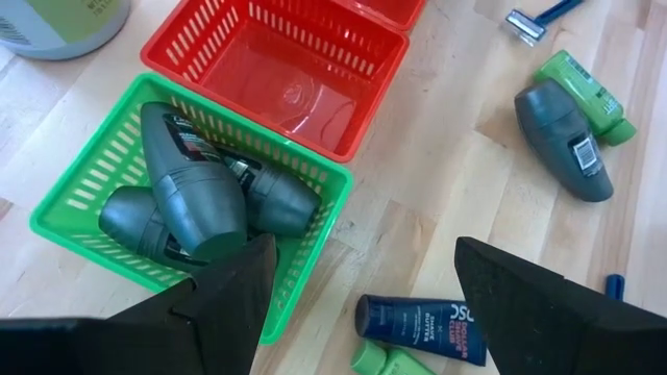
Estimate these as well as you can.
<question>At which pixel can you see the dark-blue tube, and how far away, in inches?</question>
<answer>(423, 325), 9 inches</answer>
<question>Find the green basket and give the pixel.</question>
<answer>(77, 213)</answer>
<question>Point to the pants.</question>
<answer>Can't see any pants</answer>
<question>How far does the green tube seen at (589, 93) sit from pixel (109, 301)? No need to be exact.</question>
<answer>16 inches</answer>
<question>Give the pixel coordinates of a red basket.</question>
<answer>(281, 77)</answer>
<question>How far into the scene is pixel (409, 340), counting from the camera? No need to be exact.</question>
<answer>9 inches</answer>
